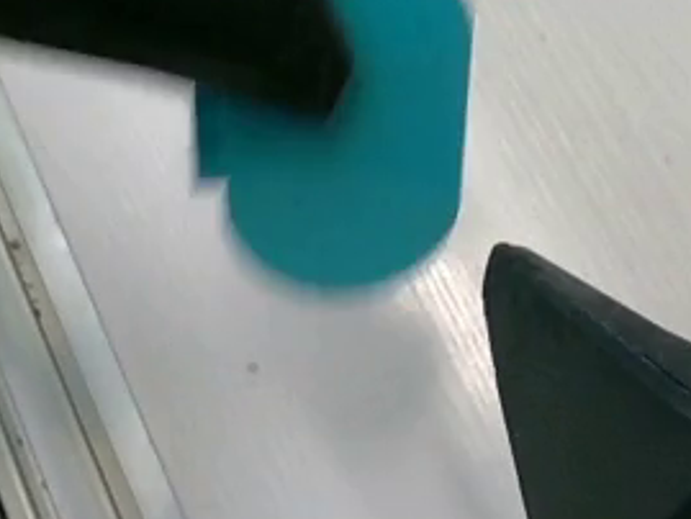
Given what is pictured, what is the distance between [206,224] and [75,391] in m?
0.081

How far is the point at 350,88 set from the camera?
0.484ft

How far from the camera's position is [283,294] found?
0.381 meters

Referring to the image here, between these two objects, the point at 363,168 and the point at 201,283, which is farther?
the point at 201,283

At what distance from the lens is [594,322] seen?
0.115m

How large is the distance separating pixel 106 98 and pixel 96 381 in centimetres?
11.4

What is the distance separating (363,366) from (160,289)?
0.270 ft

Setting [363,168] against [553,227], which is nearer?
[363,168]

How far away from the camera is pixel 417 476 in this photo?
1.194ft

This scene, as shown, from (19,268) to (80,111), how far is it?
6.8cm

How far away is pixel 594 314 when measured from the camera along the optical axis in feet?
0.387

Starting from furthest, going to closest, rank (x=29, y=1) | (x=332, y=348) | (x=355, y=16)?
(x=332, y=348), (x=355, y=16), (x=29, y=1)

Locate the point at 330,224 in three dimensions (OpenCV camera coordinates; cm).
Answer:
(-0.3, -0.5, 15.5)

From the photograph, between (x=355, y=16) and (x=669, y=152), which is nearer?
(x=355, y=16)

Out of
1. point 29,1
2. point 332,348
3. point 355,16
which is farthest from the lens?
point 332,348

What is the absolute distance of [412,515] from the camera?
1.187ft

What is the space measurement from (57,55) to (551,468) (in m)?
0.080

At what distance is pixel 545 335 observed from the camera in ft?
0.416

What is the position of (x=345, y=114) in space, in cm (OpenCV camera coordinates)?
(0.0, -2.1, 14.8)

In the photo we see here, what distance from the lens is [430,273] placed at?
0.377m

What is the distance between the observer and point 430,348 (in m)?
0.372

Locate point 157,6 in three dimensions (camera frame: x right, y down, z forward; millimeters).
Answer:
(-24, -33, 127)

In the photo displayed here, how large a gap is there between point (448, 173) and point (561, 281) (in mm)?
31
